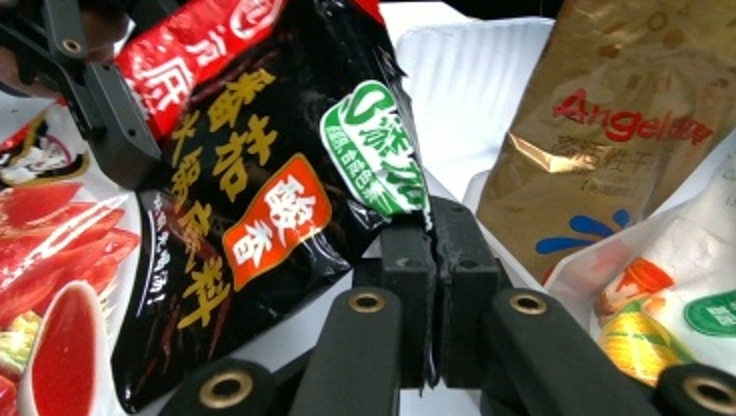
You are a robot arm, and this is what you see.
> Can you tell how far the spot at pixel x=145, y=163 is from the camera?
It's about 0.15 m away.
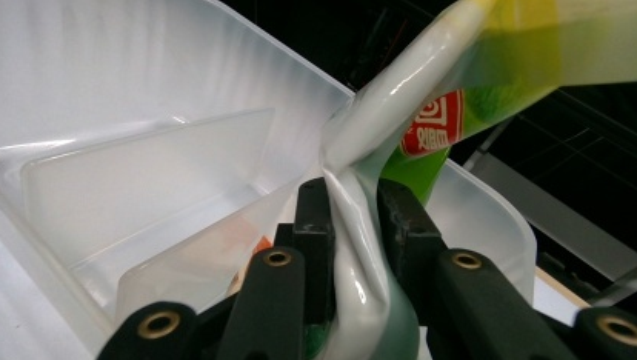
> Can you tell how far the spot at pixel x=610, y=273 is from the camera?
It's about 1.36 m away.
